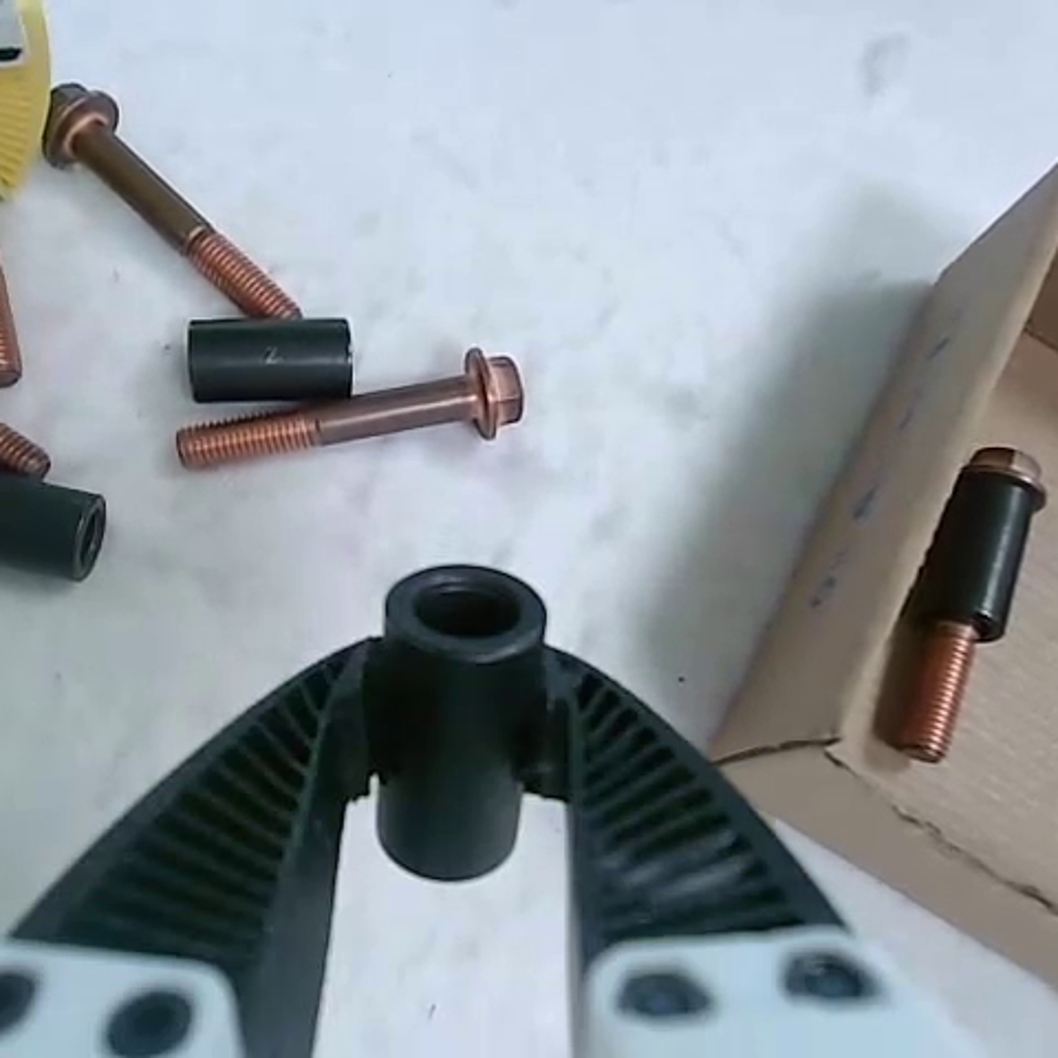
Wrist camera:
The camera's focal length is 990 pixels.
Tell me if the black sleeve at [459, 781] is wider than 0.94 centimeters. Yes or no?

yes

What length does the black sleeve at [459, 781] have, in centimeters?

It's 4.2 centimeters long.

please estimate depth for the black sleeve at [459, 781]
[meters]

Approximately 0.123 meters.

